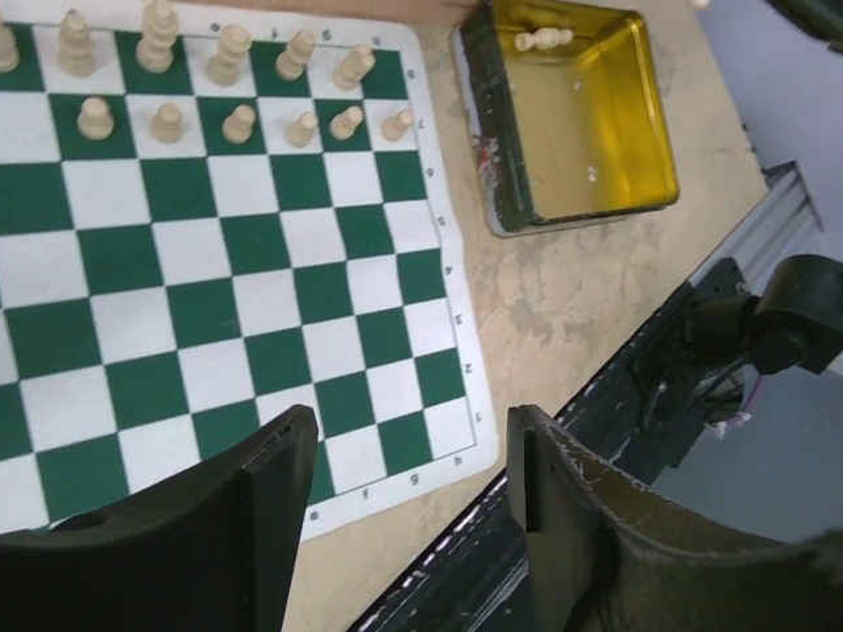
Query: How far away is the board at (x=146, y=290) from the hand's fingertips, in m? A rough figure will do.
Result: 0.23
